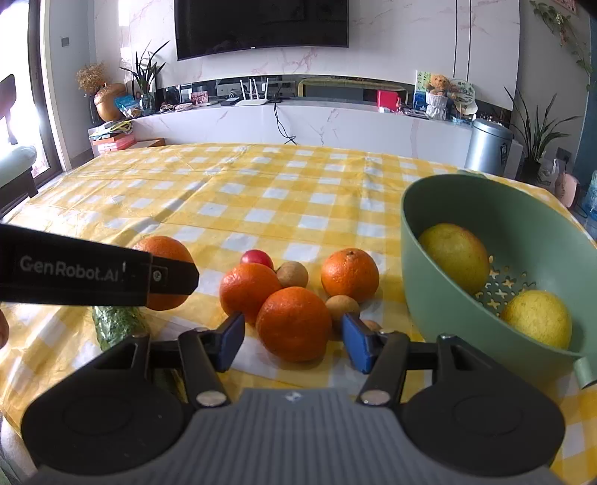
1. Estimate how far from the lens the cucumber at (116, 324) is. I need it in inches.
5.5 in
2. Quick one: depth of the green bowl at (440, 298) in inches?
4.9 in
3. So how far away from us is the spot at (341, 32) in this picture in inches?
50.8 in
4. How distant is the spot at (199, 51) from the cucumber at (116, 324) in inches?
81.6 in
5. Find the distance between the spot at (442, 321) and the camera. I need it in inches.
5.1 in
